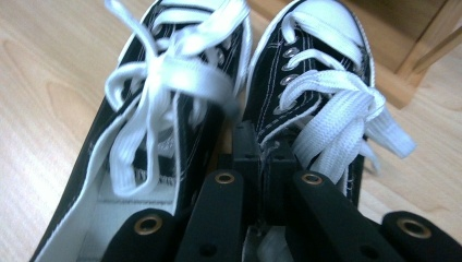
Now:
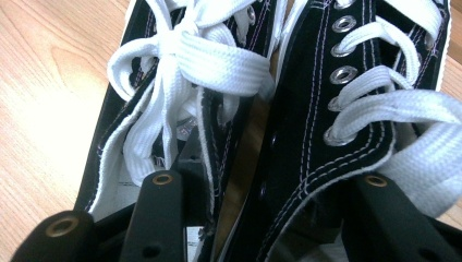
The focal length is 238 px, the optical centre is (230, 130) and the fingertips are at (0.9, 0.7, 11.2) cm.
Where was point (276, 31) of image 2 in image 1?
[241, 71]
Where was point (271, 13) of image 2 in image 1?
[238, 57]
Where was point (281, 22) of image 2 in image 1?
[246, 63]
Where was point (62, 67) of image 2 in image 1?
[55, 99]
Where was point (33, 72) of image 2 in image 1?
[27, 102]
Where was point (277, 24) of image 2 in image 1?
[242, 67]
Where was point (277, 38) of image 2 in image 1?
[242, 77]
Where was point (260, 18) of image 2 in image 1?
[229, 59]
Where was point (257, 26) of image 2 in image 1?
[227, 65]
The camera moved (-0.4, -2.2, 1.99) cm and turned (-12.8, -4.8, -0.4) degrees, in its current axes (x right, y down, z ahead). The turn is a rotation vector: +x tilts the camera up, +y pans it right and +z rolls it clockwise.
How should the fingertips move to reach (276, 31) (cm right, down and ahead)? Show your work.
Same point in image 1: (241, 71)
Lens distortion: small
Without the rotation = (241, 71) rotated by (12.8, 4.8, 0.4) degrees = (264, 10)
Shift in y = 10 - 31 = -21 px
Pixels from centre = 10 - 130 = -120 px
Depth = (focal length * move down - pixels from centre * move ahead) / shift = (238 * (-2.2) - (-120) * 1.99) / (-21) = (-523.6 - (-238.8)) / (-21) = -284.8 / (-21) = 13.6 cm
Right of the camera = (x - centre x) * depth / focal length = (276 - 230) * 13.6 / 238 = 2.6 cm
Down from the camera = (y - centre y) * depth / focal length = (31 - 130) * 13.6 / 238 = -5.7 cm
Offset = (right, down, depth) - fingertips = (2.6, -5.7, 13.6) - (0.9, 0.7, 11.2) = (1.7, -6.4, 2.4) cm
If I closed now, would that point be between the fingertips? no
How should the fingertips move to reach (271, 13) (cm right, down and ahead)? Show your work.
Same point in image 1: (238, 57)
Lens distortion: small
Without the rotation = (238, 57) rotated by (12.8, 4.8, 0.4) degrees = (261, -7)
Shift in y = -7 - 13 = -20 px
Pixels from centre = -7 - 130 = -137 px
Depth = (focal length * move down - pixels from centre * move ahead) / shift = (238 * (-2.2) - (-137) * 1.99) / (-20) = (-523.6 - (-272.63)) / (-20) = -250.97 / (-20) = 12.5 cm
Right of the camera = (x - centre x) * depth / focal length = (271 - 230) * 12.5 / 238 = 2.2 cm
Down from the camera = (y - centre y) * depth / focal length = (13 - 130) * 12.5 / 238 = -6.1 cm
Offset = (right, down, depth) - fingertips = (2.2, -6.1, 12.5) - (0.9, 0.7, 11.2) = (1.3, -6.8, 1.3) cm
If I closed now, would that point be between the fingertips? no
